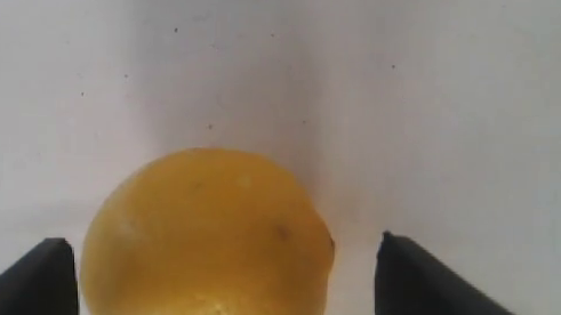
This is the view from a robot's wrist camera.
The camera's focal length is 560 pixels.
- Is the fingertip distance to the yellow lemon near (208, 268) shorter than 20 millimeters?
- Yes
